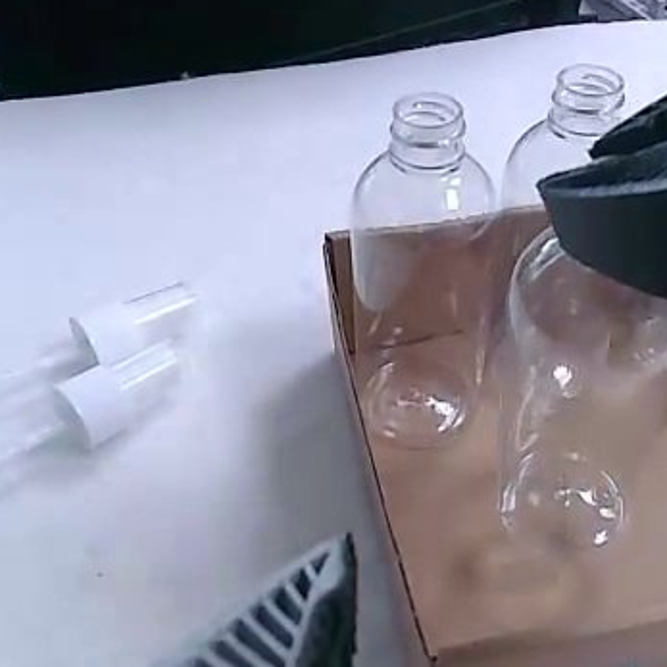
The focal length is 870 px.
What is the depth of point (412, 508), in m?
0.328
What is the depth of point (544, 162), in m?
0.285
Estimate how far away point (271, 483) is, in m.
0.333
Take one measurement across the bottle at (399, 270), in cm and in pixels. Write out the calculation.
Physical size ≈ 4.6 cm
Edges: (352, 270), (487, 270)
Apparent size = 487 - 352 = 135 px
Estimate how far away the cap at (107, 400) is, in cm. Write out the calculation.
Physical size ≈ 4.9 cm
Edges: (66, 421), (179, 364)
Apparent size = sqrt((179 - 66)^2 + (421 - 364)^2) = 127 px
Distance from the camera = focal length * physical size / apparent size = 870 * 4.9 / 127 = 33.6 cm
